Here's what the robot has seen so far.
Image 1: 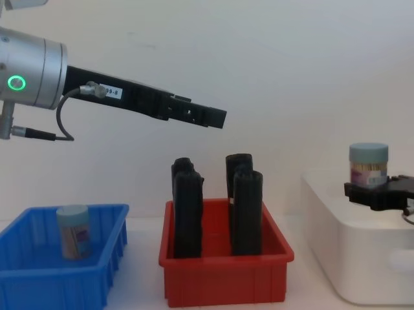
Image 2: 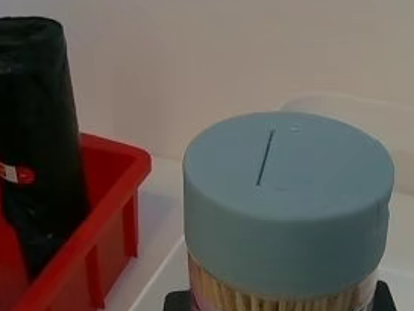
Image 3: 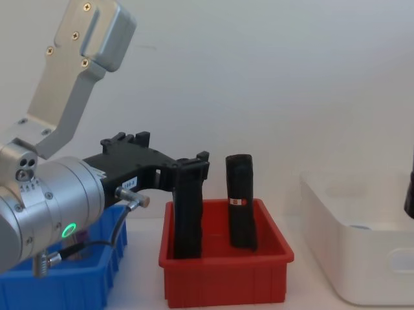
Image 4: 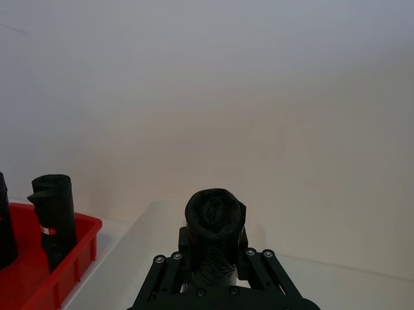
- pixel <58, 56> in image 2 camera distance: 29.5 centimeters.
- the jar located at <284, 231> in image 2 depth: 10.8 centimeters.
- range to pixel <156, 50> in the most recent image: 41.2 centimeters.
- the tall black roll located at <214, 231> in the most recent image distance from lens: 13.8 centimeters.
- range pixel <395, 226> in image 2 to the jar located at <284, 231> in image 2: 28.3 centimeters.
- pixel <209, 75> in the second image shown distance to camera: 44.5 centimeters.
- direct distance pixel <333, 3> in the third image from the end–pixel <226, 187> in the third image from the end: 29.6 centimeters.
